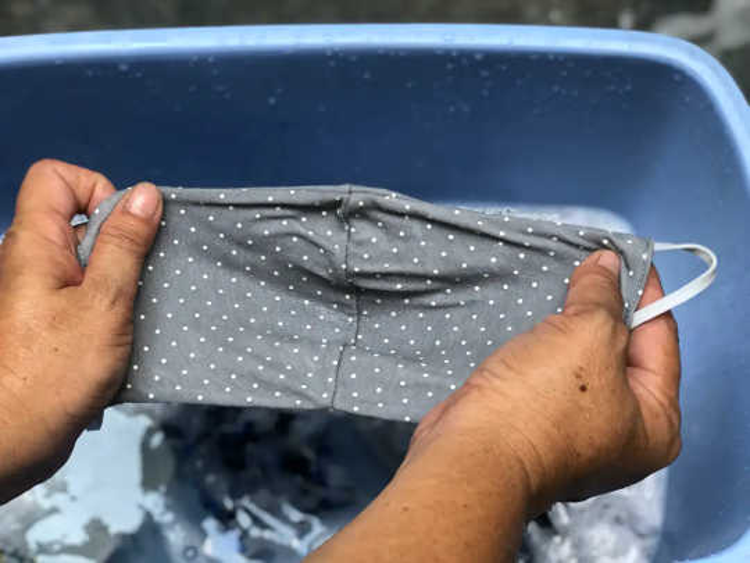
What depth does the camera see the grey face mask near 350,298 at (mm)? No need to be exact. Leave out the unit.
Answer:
546
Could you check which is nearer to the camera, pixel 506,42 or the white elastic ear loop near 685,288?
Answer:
white elastic ear loop near 685,288
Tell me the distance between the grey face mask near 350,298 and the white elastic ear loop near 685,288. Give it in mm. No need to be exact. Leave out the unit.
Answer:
150
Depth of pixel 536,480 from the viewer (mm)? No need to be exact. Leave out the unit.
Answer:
454
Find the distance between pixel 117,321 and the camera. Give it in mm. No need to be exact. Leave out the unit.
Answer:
512
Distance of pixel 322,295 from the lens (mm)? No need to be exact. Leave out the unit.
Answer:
548
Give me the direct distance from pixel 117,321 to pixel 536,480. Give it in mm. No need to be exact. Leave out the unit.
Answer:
193
